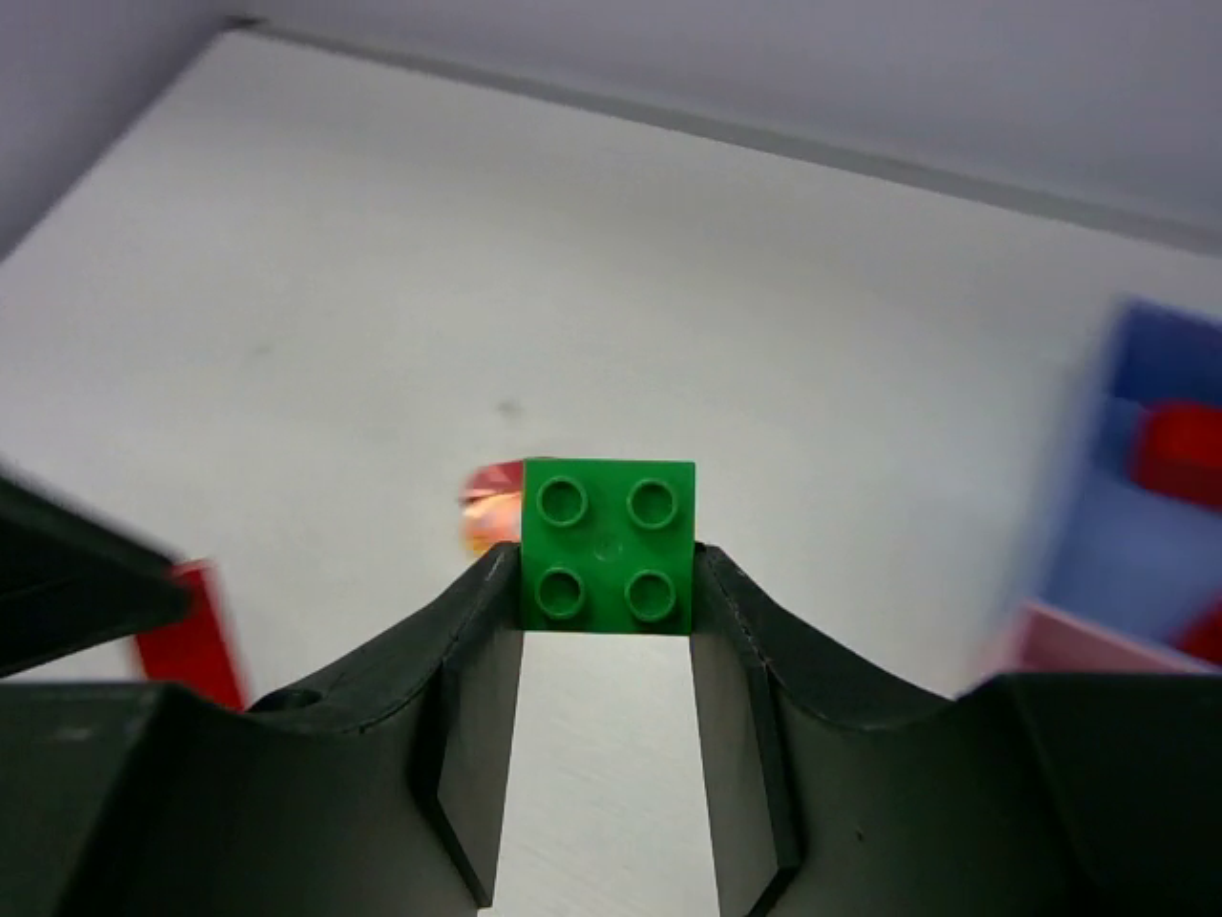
1. Measure the width of the green studded plastic brick from the image. [centimeters] Roughly is fine.
3
2. camera to the green studded plastic brick distance pls
[centimeters] Roughly is fine.
14
3. How far is the green studded plastic brick located at (608, 526) to the red lego located at (1177, 463) (centimeters)? Roughly is fine.
36
4. What distance is the red lego located at (1177, 463) from the camera at (centimeters)? Roughly is fine.
36
